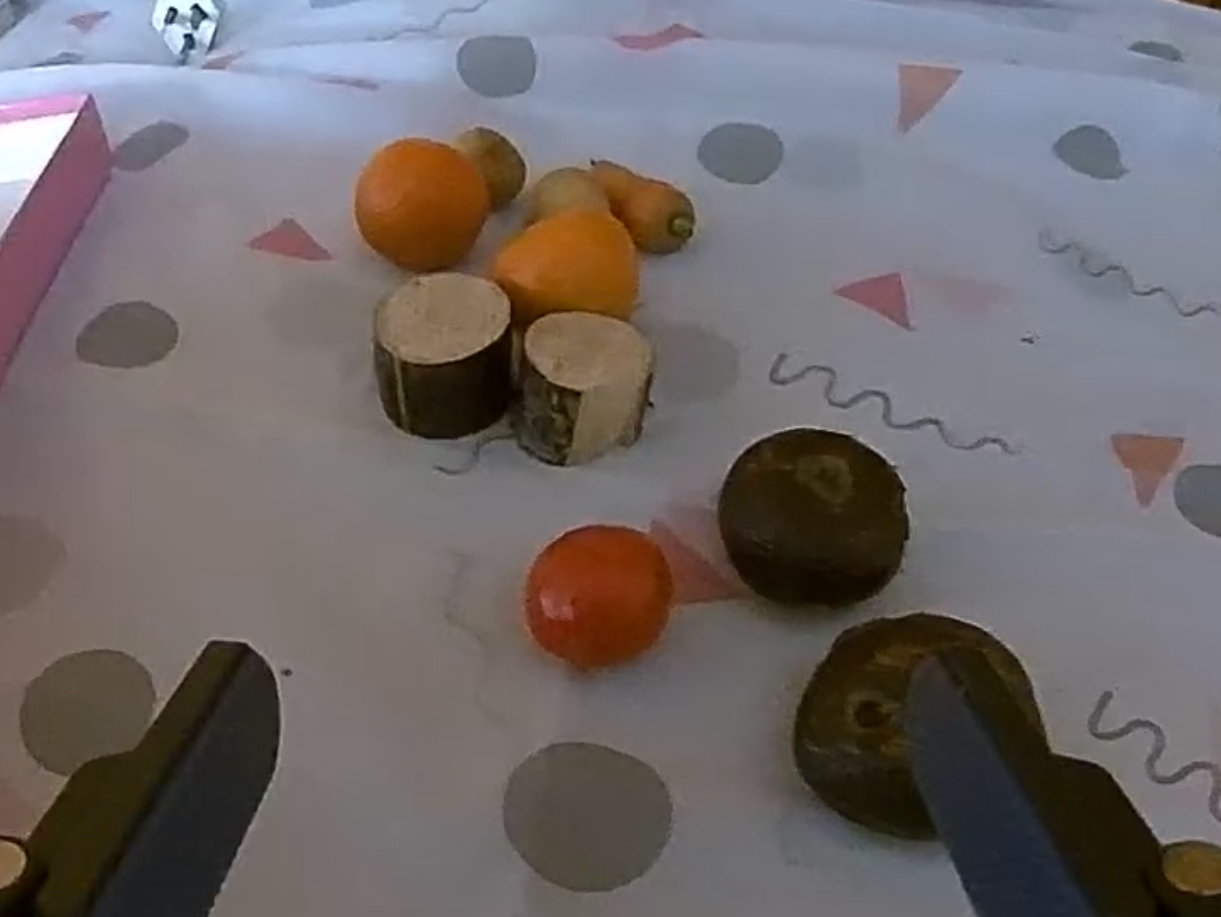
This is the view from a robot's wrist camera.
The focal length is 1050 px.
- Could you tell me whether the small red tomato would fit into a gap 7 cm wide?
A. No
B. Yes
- B.
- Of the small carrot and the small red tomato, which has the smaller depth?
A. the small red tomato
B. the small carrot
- A.
